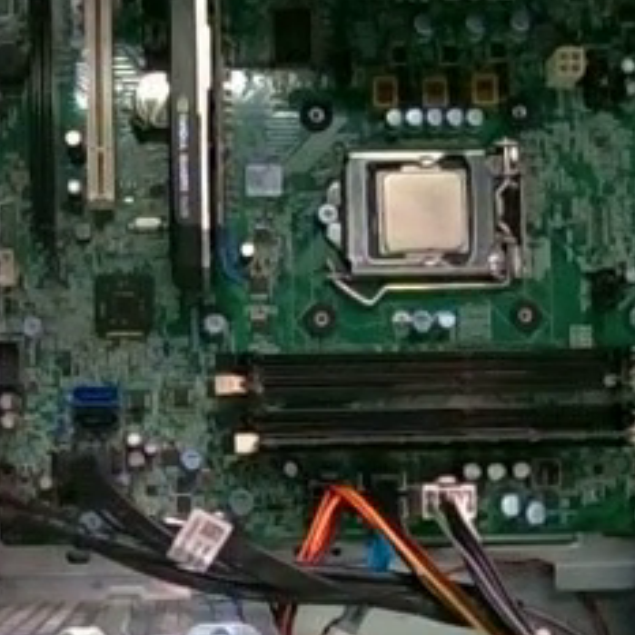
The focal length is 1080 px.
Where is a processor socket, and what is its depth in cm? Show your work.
Location: (421, 211)
Edges: (347, 216), (491, 216)
Apparent size = 491 − 347 = 144 px
Actual size ≈ 5.2 cm
Distance from the camera = focal length × actual size / apparent size = 1080 × 5.2 / 144 = 39.0 cm
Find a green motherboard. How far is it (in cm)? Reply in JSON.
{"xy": [467, 34], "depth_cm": 39.4}
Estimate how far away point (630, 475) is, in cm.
39.5
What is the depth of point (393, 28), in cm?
39.4
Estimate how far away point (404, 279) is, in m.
0.39
